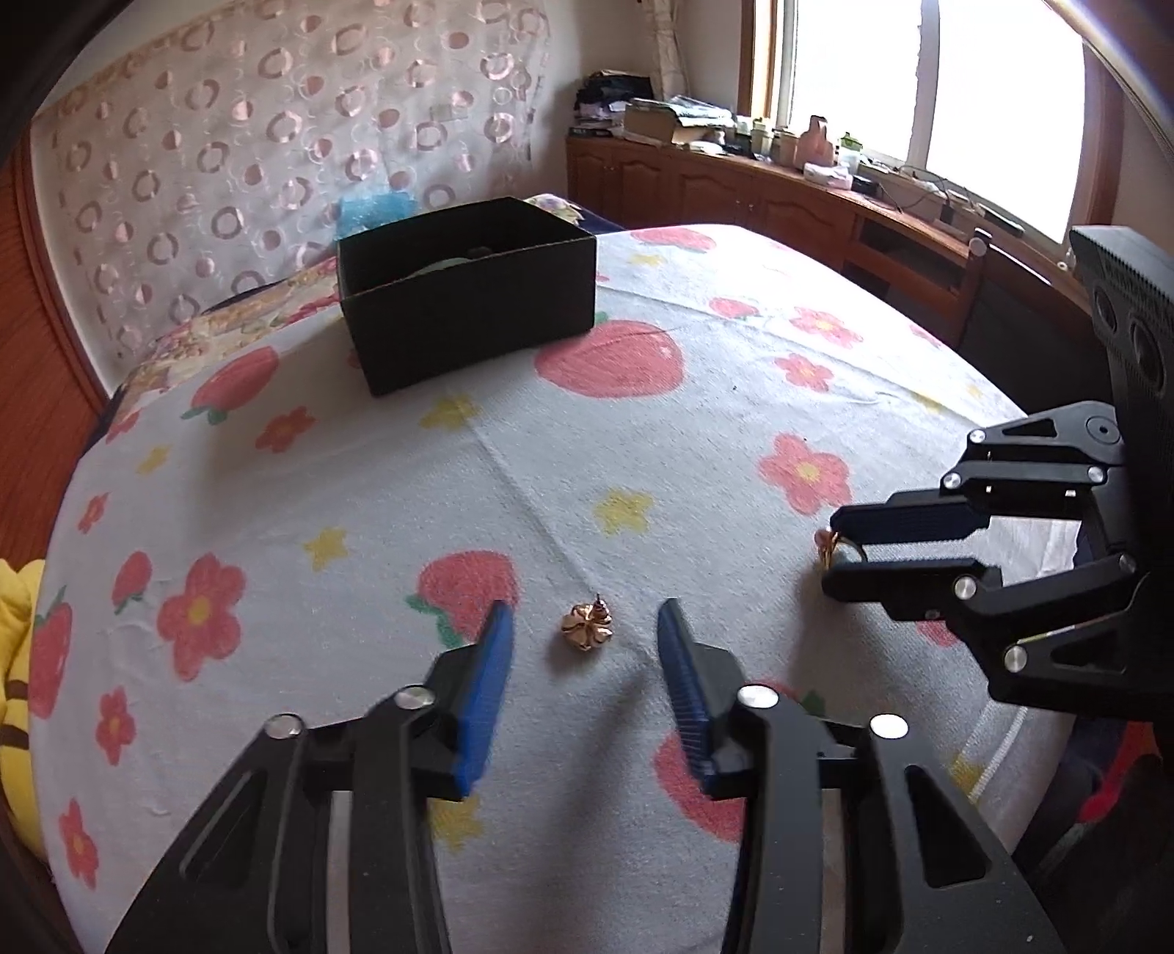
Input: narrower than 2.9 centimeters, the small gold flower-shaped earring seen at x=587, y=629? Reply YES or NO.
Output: YES
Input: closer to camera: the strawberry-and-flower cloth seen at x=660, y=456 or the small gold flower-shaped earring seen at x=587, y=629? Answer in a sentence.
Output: The small gold flower-shaped earring is closest.
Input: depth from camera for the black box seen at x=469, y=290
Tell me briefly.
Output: Roughly 18.7 centimeters from the viewpoint.
